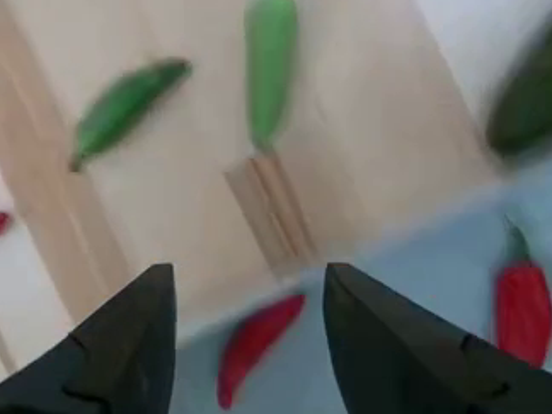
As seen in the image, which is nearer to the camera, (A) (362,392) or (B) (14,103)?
(A) (362,392)

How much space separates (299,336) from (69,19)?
0.15 metres

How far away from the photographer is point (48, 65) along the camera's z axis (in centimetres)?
21.6

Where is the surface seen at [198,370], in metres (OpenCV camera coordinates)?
(-0.032, 0.065, 0.220)

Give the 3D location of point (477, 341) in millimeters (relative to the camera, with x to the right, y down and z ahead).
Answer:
(26, 18, 77)

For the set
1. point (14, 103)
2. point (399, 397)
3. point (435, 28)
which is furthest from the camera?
point (14, 103)

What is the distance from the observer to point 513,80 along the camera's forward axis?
0.18 meters

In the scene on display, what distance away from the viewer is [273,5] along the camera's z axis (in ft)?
0.61

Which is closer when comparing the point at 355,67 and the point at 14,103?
the point at 355,67

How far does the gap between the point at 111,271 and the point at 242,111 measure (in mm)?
86

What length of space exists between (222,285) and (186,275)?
1.5 cm

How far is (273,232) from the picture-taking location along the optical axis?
0.695 feet

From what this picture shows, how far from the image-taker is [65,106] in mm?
217

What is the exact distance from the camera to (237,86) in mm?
206

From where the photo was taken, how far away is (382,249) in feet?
0.67

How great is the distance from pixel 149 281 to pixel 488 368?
53mm

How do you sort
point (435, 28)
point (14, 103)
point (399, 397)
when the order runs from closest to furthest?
1. point (399, 397)
2. point (435, 28)
3. point (14, 103)

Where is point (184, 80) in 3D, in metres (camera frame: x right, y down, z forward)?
(-0.035, -0.048, 0.209)

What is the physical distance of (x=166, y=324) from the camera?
8.6 centimetres

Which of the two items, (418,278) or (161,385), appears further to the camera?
(418,278)

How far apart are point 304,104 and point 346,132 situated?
1.8 cm

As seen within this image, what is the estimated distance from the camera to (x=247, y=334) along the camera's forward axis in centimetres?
20.4

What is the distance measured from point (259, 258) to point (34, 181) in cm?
10.1
